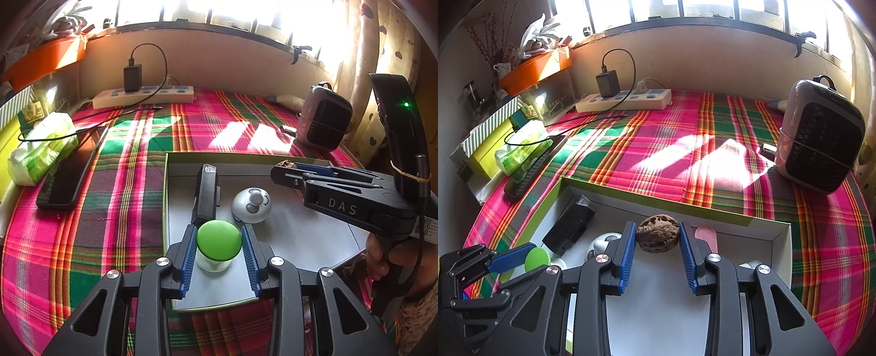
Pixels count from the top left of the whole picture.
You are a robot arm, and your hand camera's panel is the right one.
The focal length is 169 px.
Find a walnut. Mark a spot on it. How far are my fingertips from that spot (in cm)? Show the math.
Where the fingertips would meet: pixel (657, 230), depth ≈ 12.9 cm
Walnut: pixel (657, 237), depth ≈ 10.9 cm
Forward = object depth − fingertip depth = 10.9 − 12.9 = -2.0 cm
Right of the fingertips ≈ 0.0 cm
Down from the fingertips ≈ -0.1 cm
Distance = √(forward² + right² + down²) = √((-2.0)² + 0.0² + (-0.1)²) = 2.0 cm
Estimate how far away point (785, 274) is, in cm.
8.2
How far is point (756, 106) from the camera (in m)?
0.322
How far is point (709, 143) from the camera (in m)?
0.239
